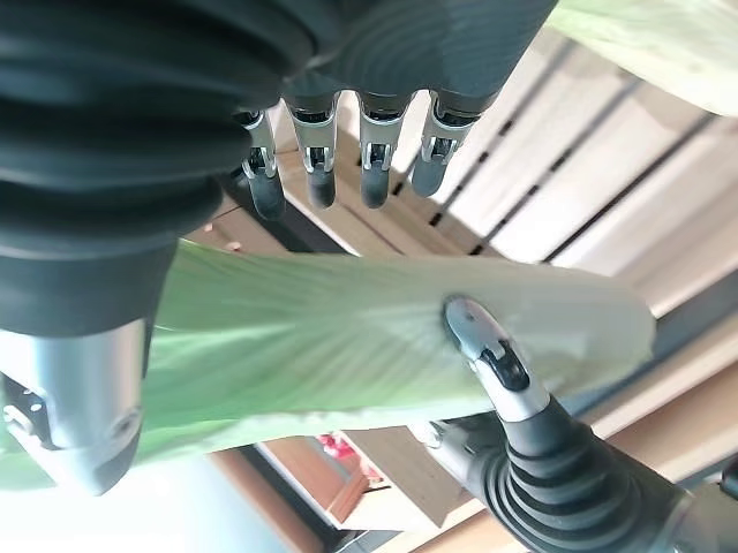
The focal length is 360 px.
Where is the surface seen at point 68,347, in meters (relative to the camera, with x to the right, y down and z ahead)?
(-0.047, 0.009, 0.060)

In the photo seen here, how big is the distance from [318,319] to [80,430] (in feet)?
0.235

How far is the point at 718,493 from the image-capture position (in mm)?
181

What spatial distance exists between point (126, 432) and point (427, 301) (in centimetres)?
10.2

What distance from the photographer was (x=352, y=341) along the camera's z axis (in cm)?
12.8

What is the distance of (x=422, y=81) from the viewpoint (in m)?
0.081

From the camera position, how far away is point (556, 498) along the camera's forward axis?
0.182 meters

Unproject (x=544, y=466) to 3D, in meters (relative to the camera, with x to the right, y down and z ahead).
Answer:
(0.091, 0.081, 0.171)

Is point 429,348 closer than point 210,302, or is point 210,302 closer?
point 210,302

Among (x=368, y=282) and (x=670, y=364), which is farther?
(x=670, y=364)

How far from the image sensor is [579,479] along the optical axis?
0.176 m

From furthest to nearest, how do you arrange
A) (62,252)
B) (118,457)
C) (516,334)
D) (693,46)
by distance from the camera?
(693,46)
(516,334)
(118,457)
(62,252)

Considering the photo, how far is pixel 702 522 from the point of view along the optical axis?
0.574 ft

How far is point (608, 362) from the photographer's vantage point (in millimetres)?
201

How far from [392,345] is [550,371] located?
9.8 cm

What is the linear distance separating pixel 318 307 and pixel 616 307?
173mm

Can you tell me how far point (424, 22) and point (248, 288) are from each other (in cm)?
7.5

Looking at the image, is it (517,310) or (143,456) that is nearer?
(143,456)

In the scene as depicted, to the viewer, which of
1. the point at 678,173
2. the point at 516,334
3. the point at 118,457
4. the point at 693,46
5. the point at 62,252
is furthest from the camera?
the point at 678,173

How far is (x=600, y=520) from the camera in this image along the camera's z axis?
0.178 metres

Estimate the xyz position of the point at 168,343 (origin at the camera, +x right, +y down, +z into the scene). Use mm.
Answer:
(-48, 13, 97)

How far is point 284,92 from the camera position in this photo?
95mm

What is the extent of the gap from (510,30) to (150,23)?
0.210ft
